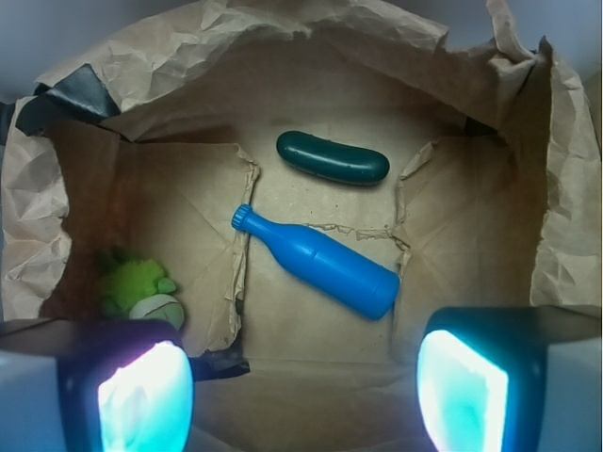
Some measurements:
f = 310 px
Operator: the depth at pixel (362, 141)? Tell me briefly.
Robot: Pixel (362, 141) sits about 20.4 cm away.
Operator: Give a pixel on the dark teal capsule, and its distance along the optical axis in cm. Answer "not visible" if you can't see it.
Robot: (332, 158), 19.1 cm
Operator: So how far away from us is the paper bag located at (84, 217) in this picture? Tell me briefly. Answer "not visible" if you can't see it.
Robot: That's 18.9 cm.
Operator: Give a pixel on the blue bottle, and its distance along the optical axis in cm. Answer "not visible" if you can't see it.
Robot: (320, 265), 18.3 cm
